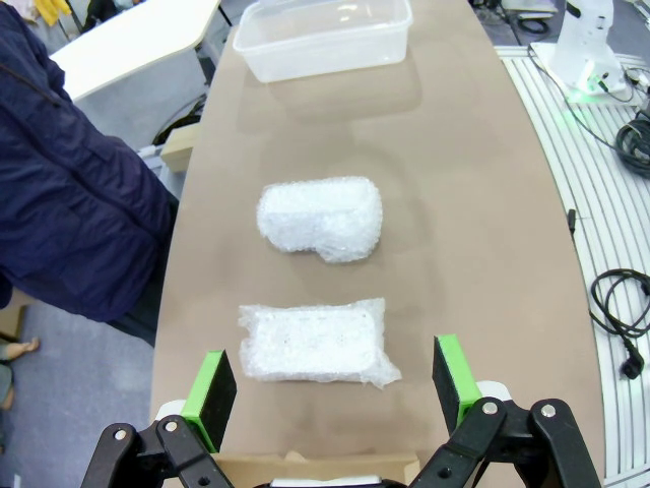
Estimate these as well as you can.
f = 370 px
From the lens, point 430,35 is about 66 cm away.
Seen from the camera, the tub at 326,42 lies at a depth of 56 cm.
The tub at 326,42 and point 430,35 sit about 25 cm from each other.
